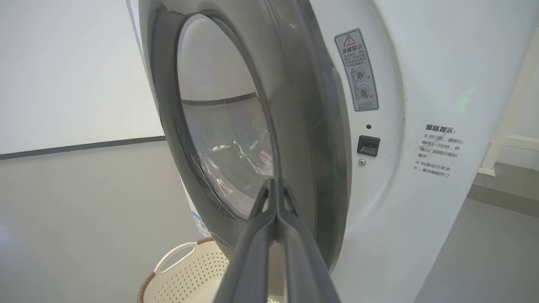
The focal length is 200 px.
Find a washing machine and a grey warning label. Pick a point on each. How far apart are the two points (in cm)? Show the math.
Washing machine: at (367, 125), depth ~ 20.7 cm
Grey warning label: at (348, 40), depth ~ 18.7 cm
Difference in the image plane ~ 8.1 cm
Depth difference = 20.7 - 18.7 = 2.0 cm
Distance = sqrt(difference in the image plane**2 + depth difference**2) = sqrt(8.1**2 + 2.0**2) = 8.3 cm
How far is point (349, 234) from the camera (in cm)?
25.7
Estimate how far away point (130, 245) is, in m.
0.655
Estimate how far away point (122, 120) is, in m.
1.439
